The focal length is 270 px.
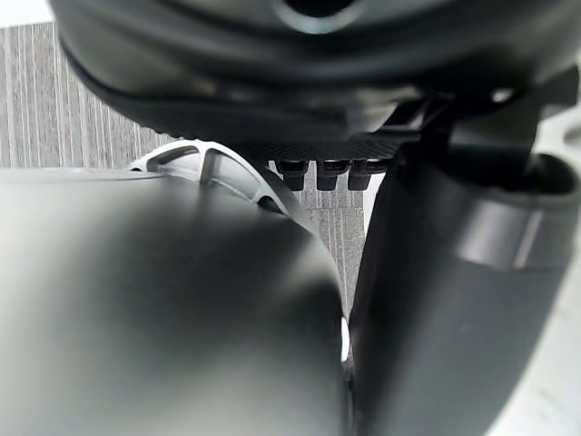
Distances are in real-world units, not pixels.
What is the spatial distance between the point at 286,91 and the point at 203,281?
0.047 m

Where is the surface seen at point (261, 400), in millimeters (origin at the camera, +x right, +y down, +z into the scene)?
(-8, 35, 56)

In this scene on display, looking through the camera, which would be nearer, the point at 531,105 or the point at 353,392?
the point at 531,105

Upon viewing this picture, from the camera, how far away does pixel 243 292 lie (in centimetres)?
6.9

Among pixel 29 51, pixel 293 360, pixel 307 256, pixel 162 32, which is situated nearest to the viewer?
pixel 162 32

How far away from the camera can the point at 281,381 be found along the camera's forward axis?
60 millimetres

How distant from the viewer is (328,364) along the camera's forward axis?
0.067m

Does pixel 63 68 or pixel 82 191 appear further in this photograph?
pixel 63 68

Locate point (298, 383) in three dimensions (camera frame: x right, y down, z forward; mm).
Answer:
(-1, 34, 61)

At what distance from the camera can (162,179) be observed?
0.092 m

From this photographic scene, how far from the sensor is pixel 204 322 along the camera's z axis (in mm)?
61

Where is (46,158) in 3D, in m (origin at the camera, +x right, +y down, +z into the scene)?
(-0.583, -0.168, 0.611)

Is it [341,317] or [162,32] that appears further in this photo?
[341,317]

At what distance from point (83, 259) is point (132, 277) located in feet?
0.041

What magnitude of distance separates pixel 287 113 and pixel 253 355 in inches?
2.06

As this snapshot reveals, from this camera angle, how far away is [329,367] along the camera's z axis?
67 mm

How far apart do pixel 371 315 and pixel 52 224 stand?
0.268ft

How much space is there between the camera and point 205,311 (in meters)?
0.062

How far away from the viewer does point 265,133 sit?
65 mm

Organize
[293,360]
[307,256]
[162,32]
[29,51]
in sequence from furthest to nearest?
[29,51]
[307,256]
[293,360]
[162,32]

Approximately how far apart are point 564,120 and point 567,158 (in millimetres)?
17

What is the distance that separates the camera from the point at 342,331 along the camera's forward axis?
77 mm

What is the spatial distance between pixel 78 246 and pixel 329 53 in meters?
0.069
